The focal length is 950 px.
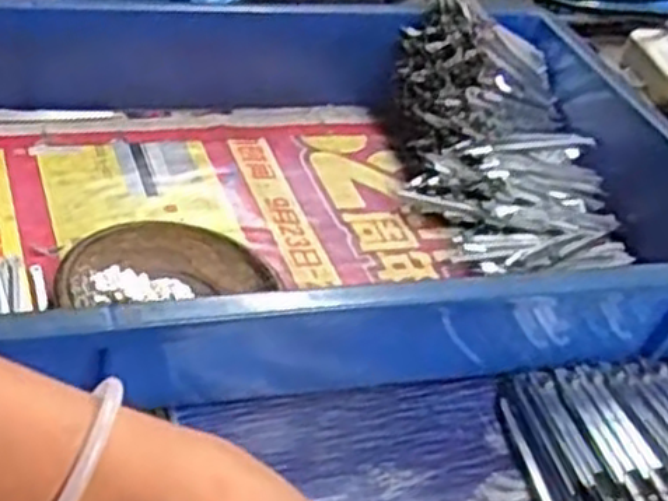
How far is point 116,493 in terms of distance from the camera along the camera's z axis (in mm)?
266

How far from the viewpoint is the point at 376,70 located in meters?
0.666

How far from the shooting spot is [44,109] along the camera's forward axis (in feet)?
1.932

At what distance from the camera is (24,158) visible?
21.73 inches

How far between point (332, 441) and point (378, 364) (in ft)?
0.172

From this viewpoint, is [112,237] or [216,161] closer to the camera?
[112,237]

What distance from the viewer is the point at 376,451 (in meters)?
0.457

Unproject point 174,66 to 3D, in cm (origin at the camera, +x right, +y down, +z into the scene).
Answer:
(-10.5, -12.0, 61.7)

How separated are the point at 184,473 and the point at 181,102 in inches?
15.73

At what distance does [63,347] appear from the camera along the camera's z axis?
0.368 metres

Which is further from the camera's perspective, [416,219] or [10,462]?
[416,219]

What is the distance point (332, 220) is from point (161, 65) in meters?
0.155

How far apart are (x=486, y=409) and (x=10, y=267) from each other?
0.254 meters

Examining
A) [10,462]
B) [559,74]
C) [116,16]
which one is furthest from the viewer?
[559,74]

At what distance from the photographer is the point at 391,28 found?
655 millimetres

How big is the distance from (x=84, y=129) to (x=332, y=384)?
0.240 m

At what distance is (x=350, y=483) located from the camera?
1.443ft

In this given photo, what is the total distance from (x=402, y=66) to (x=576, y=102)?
0.115 meters

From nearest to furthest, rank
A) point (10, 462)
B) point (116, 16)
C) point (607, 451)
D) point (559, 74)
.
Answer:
point (10, 462) → point (607, 451) → point (116, 16) → point (559, 74)

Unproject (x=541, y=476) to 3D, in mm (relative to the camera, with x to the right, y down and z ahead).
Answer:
(95, 107, 462)

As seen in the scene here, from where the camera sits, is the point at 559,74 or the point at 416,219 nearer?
the point at 416,219

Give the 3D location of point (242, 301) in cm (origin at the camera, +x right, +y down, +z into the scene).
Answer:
(-3.8, 2.1, 39.6)

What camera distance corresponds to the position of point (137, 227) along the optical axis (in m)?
0.504
